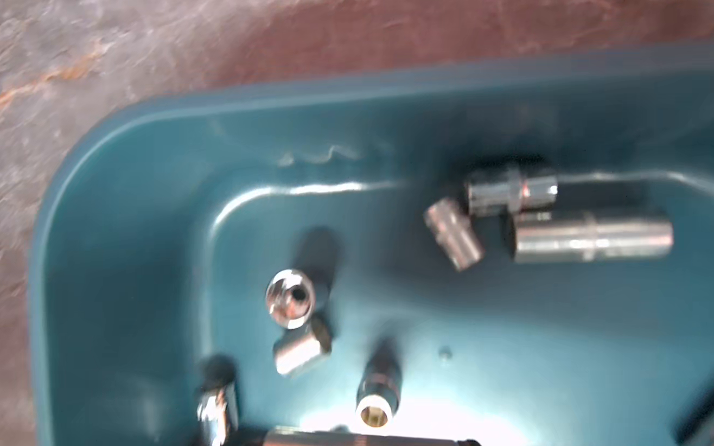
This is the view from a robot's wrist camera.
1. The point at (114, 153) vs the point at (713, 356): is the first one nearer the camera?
yes
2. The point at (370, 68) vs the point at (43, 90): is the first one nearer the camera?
yes
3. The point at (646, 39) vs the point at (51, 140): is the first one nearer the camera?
yes
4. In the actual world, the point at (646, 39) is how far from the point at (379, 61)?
9.6 centimeters
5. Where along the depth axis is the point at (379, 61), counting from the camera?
15.5 centimeters
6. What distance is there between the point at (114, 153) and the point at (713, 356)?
20.7 centimeters
